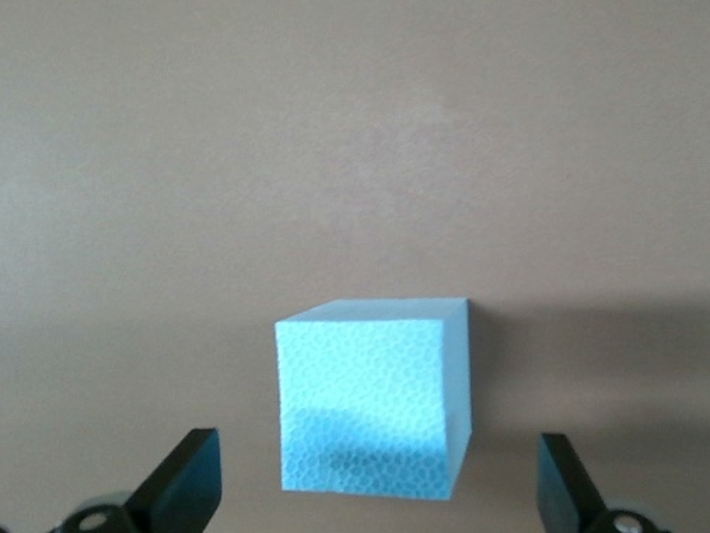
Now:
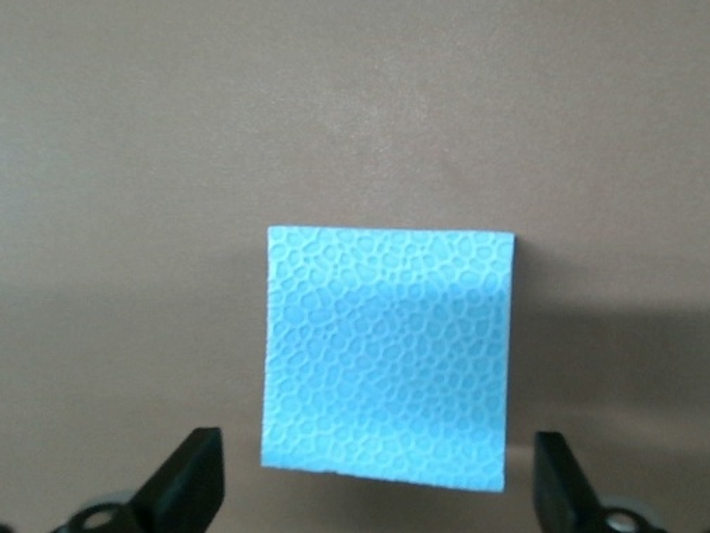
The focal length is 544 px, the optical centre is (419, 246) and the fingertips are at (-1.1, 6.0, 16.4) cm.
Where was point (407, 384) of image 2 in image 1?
[379, 427]
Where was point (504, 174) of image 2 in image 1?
[457, 253]
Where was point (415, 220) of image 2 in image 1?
[391, 291]
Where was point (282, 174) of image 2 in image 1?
[286, 260]
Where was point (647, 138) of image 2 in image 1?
[563, 217]
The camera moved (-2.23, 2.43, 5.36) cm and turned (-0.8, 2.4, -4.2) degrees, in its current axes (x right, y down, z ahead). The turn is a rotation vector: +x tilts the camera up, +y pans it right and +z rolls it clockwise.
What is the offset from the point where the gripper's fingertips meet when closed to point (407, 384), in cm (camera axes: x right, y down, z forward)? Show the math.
Same point in image 1: (379, 427)
Lens distortion: small
With the camera's turn undone = (379, 427) rotated by (0.8, -2.4, 4.2) degrees = (343, 415)
Disparity in x = 343 − 407 = -64 px
Pixels from centre = 343 − 419 = -76 px
Depth = (focal length × move right − pixels from centre × move ahead) / disparity = (544 × (-2.23) − (-76) × 5.36) / (-64) = (-1213.12 − (-407.36)) / (-64) = -805.76 / (-64) = 12.6 cm
Right of the camera = (x − centre x) × depth / focal length = (407 − 419) × 12.6 / 544 = -0.3 cm
Down from the camera = (y − centre y) × depth / focal length = (384 − 246) × 12.6 / 544 = 3.2 cm
Offset = (right, down, depth) − fingertips = (-0.3, 3.2, 12.6) − (-1.1, 6.0, 16.4) = (0.8, -2.8, -3.8) cm
If I closed now, would that point be between the fingertips? no
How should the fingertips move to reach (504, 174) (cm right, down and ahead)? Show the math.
Same point in image 1: (457, 253)
Lens distortion: small
With the camera's turn undone = (457, 253) rotated by (0.8, -2.4, 4.2) degrees = (434, 247)
Disparity in y = 247 − 174 = 73 px
Pixels from centre = 247 − 246 = 1 px
Depth = (focal length × move down − pixels from centre × move ahead) / disparity = (544 × 2.43 − 1 × 5.36) / 73 = (1321.92 − 5.36) / 73 = 1316.56 / 73 = 18.0 cm
Right of the camera = (x − centre x) × depth / focal length = (504 − 419) × 18.0 / 544 = 2.8 cm
Down from the camera = (y − centre y) × depth / focal length = (174 − 246) × 18.0 / 544 = -2.4 cm
Offset = (right, down, depth) − fingertips = (2.8, -2.4, 18.0) − (-1.1, 6.0, 16.4) = (3.9, -8.4, 1.6) cm
If I closed now, would that point be between the fingertips? no
